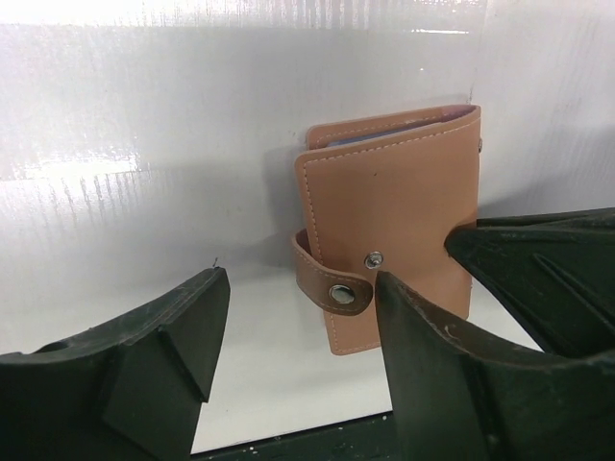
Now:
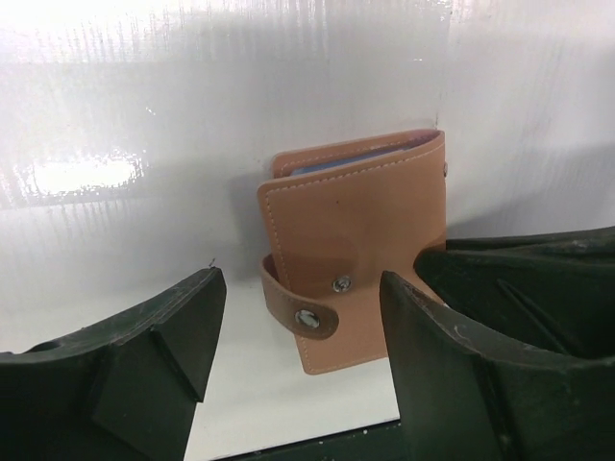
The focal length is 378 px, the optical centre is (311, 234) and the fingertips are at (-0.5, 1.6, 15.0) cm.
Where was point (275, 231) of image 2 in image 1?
[310, 204]
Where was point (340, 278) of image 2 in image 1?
[373, 254]
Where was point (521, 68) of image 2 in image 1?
[555, 44]
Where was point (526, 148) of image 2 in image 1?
[556, 127]
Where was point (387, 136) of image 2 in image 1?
[422, 111]
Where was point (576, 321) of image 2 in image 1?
out of view
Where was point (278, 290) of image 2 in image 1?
[311, 265]
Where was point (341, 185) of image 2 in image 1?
[379, 157]
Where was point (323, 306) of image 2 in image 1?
[358, 280]
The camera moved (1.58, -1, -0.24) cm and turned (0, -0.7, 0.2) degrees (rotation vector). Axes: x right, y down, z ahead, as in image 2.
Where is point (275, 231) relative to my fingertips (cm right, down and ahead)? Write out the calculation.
In image 1: (310, 204)
Lens distortion: small
Corrected for the turn = (310, 204) rotated by (0, 0.7, -0.2) degrees = (315, 204)
Parallax in x = 315 − 275 = 40 px
Pixels from centre = 315 − 311 = 4 px
Depth = (focal length × move right − pixels from centre × move ahead) ÷ parallax = (378 × 1.58 − 4 × (-0.24)) ÷ 40 = (597.24 − (-0.96)) ÷ 40 = 598.2 ÷ 40 = 15.0 cm
Right of the camera = (x − centre x) × depth ÷ focal length = (275 − 311) × 15.0 ÷ 378 = -1.4 cm
Down from the camera = (y − centre y) × depth ÷ focal length = (231 − 234) × 15.0 ÷ 378 = -0.1 cm
From the fingertips = (right, down, depth) − fingertips = (-1.4, -0.1, 15.0) − (-0.5, 1.6, 15.0) = (-0.9, -1.7, 0.0) cm
Would closing now pinch that exact spot? maybe
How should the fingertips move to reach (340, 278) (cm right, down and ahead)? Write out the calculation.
In image 1: (373, 254)
Lens distortion: small
Corrected for the turn = (373, 254) rotated by (0, 0.7, -0.2) degrees = (378, 254)
Parallax in x = 378 − 340 = 38 px
Pixels from centre = 378 − 311 = 67 px
Depth = (focal length × move right − pixels from centre × move ahead) ÷ parallax = (378 × 1.58 − 67 × (-0.24)) ÷ 38 = (597.24 − (-16.08)) ÷ 38 = 613.32 ÷ 38 = 16.1 cm
Right of the camera = (x − centre x) × depth ÷ focal length = (340 − 311) × 16.1 ÷ 378 = 1.2 cm
Down from the camera = (y − centre y) × depth ÷ focal length = (278 − 234) × 16.1 ÷ 378 = 1.9 cm
From the fingertips = (right, down, depth) − fingertips = (1.2, 1.9, 16.1) − (-0.5, 1.6, 15.0) = (1.7, 0.3, 1.1) cm
Would closing now pinch that exact spot? maybe
